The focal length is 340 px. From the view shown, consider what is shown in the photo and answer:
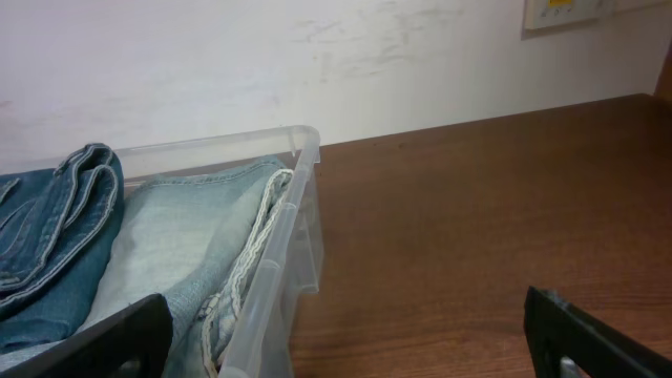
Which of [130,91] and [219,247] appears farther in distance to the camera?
[130,91]

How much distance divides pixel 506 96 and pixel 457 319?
0.466m

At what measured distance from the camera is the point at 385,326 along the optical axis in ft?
0.930

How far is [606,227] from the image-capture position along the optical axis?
0.339 meters

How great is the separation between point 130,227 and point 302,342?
17.4 centimetres

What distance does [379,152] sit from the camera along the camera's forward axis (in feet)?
1.856

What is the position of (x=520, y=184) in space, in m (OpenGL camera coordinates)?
(0.235, 0.004, -0.425)

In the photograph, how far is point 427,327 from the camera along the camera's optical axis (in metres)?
0.276

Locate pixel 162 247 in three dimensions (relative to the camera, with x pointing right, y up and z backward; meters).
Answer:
(-0.131, -0.046, -0.260)

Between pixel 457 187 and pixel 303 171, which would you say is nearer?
pixel 303 171

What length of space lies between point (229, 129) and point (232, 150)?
0.285m

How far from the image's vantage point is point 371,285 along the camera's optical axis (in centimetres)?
32.5

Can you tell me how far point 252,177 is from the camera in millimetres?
299

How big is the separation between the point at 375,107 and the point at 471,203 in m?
0.267

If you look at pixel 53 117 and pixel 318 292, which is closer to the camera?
pixel 318 292

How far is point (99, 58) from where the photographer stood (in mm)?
542

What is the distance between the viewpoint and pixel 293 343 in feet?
0.927
